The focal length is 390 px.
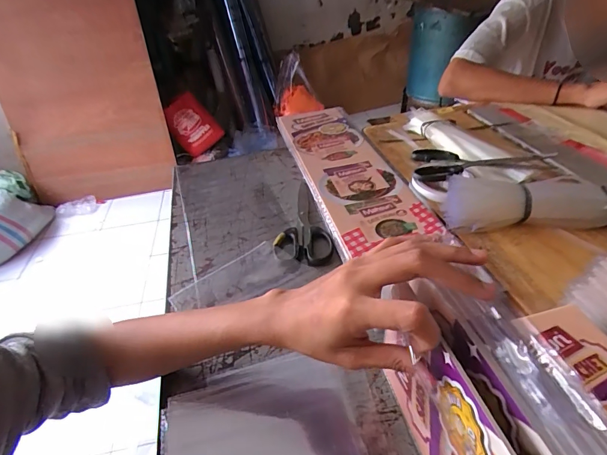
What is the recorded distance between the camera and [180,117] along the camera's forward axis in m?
2.396

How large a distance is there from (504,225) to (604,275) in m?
0.161

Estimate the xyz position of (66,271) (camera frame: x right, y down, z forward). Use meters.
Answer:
(-1.187, 0.218, 1.939)

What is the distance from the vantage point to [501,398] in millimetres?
204

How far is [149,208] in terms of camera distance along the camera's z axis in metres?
2.167

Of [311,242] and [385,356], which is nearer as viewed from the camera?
[385,356]

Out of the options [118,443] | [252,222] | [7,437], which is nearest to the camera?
[7,437]

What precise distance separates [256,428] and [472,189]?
36.6 centimetres

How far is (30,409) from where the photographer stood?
0.274 meters

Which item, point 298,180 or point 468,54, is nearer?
point 298,180

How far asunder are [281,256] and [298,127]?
0.392 meters

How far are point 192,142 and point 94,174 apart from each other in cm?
59.9

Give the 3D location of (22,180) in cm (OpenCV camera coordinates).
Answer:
(-157.8, -26.5, 217.5)

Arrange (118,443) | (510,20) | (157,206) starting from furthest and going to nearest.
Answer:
1. (157,206)
2. (118,443)
3. (510,20)

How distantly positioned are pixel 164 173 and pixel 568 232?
2.097 m

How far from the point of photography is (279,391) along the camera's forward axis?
0.344 metres

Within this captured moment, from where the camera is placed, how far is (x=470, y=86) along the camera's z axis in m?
0.776

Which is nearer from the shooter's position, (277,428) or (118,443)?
(277,428)

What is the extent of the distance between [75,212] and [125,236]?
1.342 feet

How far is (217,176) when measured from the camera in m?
0.693

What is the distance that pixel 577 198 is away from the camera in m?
0.454

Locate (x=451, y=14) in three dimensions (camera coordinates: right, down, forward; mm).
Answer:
(641, -922, 1675)

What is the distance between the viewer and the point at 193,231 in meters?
0.564
